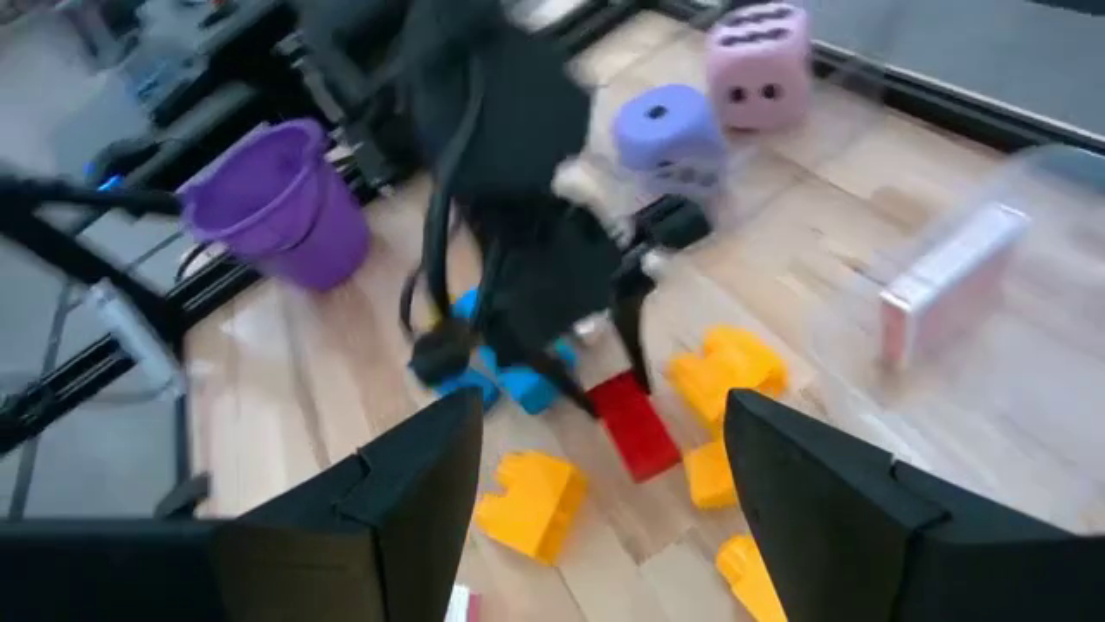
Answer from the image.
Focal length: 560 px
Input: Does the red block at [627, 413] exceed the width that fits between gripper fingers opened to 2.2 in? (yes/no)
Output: No.
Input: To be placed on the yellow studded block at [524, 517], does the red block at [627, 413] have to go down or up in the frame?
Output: Down.
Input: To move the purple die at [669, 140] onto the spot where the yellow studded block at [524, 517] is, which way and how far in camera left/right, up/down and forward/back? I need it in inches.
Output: 4 in to the left; 11 in down; 3 in back.
